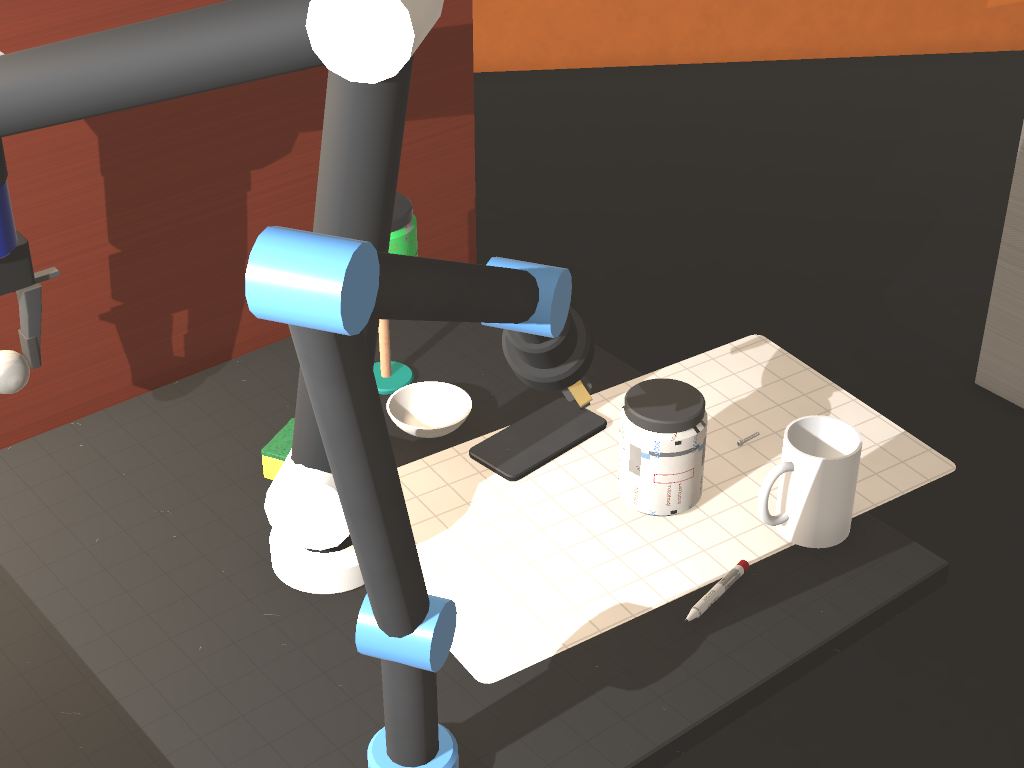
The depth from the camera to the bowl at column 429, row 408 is 6 feet.
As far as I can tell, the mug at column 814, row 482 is 5 feet from the camera.
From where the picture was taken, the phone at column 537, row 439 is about 6 feet away.
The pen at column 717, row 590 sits 5 feet from the camera.
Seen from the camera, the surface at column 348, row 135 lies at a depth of 4 feet.
